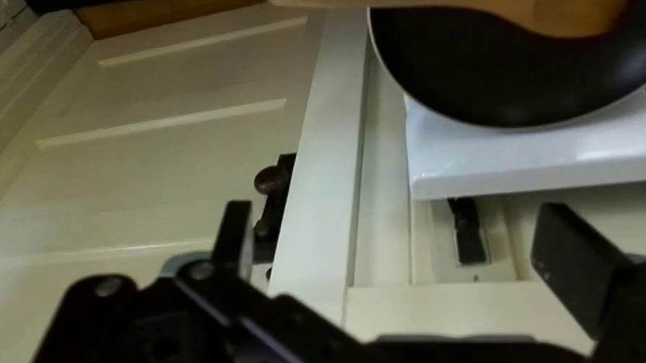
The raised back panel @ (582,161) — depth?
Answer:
50.6 cm
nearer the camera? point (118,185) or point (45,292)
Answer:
Point (45,292)
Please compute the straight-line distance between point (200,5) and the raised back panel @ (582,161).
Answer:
139.3 cm
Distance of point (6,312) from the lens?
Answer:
84.2 cm
